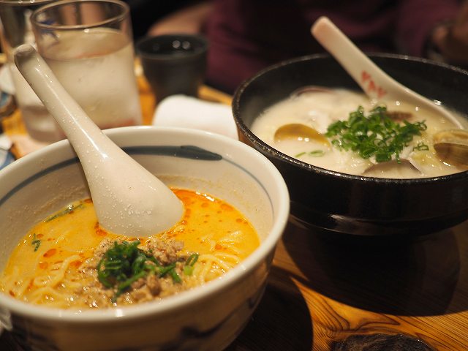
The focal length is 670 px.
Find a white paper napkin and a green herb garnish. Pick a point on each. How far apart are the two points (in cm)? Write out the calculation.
White paper napkin: at (195, 115), depth ≈ 57.3 cm
Green herb garnish: at (374, 134), depth ≈ 48.0 cm
Gap across the image ≈ 13.5 cm
Depth gap = 57.3 − 48.0 = 9.3 cm
Distance = √(gap across the image² + depth gap²) = √(13.5² + 9.3²) = 16.4 cm
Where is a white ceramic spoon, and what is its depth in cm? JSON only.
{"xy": [104, 161], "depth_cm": 42.3}
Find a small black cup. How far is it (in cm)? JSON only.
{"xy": [173, 63], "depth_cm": 61.3}
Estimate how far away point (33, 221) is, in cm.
42.5
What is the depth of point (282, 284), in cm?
44.2
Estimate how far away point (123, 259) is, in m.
0.384
